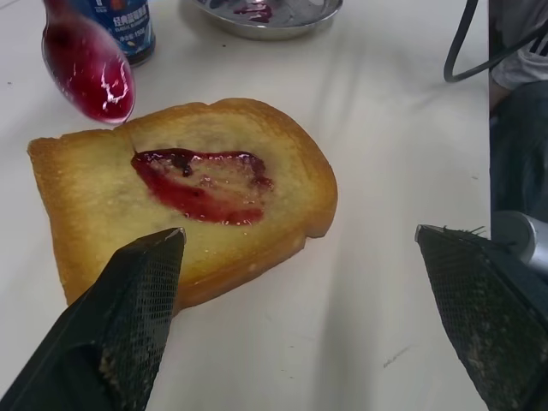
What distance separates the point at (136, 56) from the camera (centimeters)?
23.5
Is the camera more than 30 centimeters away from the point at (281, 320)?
no
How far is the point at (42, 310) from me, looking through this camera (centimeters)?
14.4
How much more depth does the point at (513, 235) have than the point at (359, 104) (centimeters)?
12.4
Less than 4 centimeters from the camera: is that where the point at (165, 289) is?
no
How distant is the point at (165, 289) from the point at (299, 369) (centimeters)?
8.4
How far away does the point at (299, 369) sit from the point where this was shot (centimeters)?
14.2
